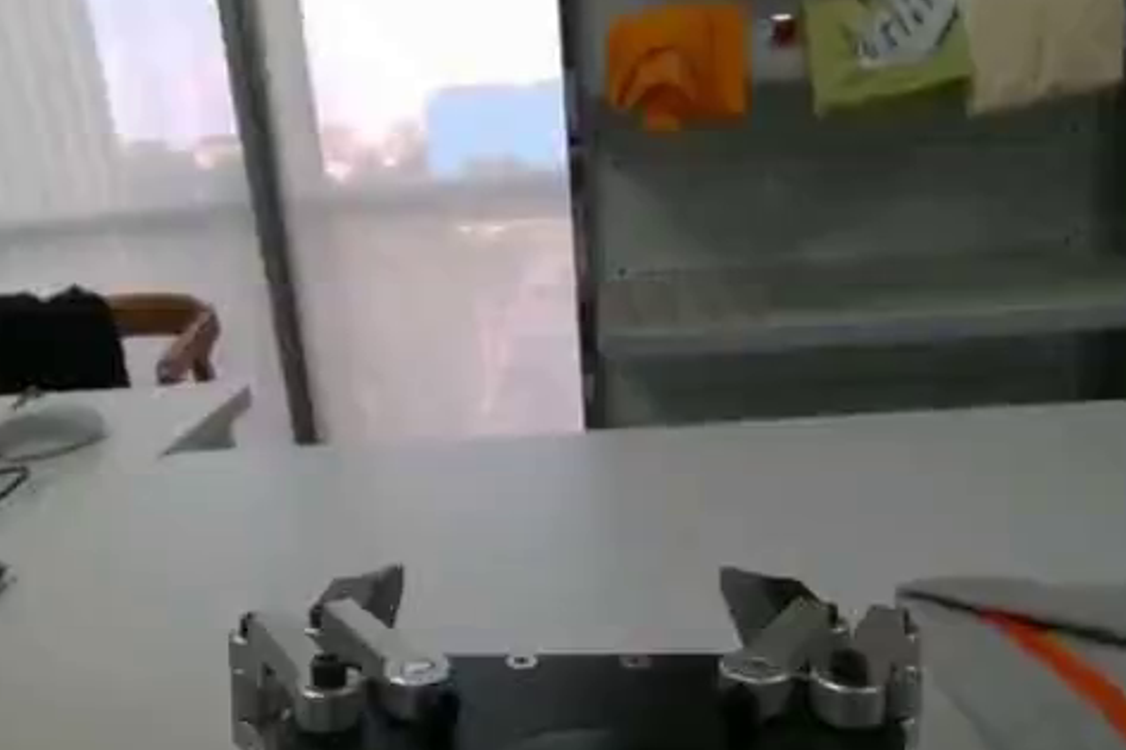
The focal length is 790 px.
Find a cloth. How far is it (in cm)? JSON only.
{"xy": [1046, 17], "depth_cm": 97.6}
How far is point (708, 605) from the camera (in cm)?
37.8
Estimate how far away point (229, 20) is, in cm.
163.4
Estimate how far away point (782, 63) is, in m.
1.030
